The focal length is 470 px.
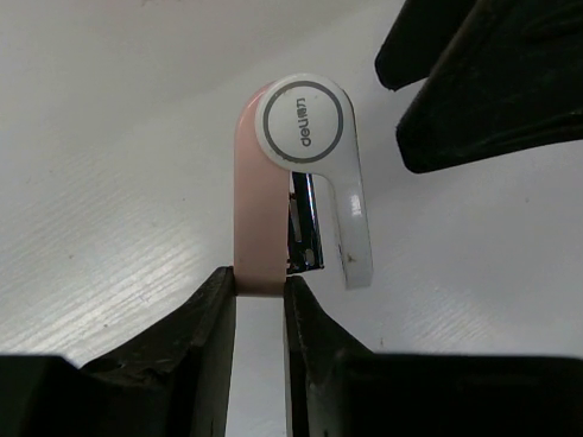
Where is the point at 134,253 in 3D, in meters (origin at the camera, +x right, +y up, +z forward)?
(-0.099, -0.022, 0.292)

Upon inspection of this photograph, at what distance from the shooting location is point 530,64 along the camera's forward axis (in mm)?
95

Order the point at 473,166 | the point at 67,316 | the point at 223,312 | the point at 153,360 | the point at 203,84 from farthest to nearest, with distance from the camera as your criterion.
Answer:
the point at 473,166 → the point at 203,84 → the point at 67,316 → the point at 223,312 → the point at 153,360

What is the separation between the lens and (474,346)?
0.321 m

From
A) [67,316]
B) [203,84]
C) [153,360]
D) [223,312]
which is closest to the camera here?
[153,360]

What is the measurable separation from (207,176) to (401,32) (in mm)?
167

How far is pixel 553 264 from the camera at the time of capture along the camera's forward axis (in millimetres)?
336

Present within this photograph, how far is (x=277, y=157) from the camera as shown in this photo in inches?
4.93

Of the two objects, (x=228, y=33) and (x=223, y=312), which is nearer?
(x=223, y=312)

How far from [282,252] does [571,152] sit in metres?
0.300

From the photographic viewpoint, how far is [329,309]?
30.8cm

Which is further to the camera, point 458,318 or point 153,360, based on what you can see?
point 458,318

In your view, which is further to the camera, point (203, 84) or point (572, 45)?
point (203, 84)

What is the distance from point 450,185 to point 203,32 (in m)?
0.197

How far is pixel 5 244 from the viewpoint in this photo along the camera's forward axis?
0.919 ft

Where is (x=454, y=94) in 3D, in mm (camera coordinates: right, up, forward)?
(34, 26, 100)

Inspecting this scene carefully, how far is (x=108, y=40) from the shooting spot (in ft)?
0.983

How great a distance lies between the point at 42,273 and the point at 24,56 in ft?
0.453

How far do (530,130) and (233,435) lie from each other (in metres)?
0.087

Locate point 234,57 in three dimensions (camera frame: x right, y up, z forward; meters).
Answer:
(-0.038, 0.107, 0.312)

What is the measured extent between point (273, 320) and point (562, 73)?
0.077 m

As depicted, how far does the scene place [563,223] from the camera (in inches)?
13.35

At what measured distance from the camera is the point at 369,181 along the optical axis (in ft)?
1.047
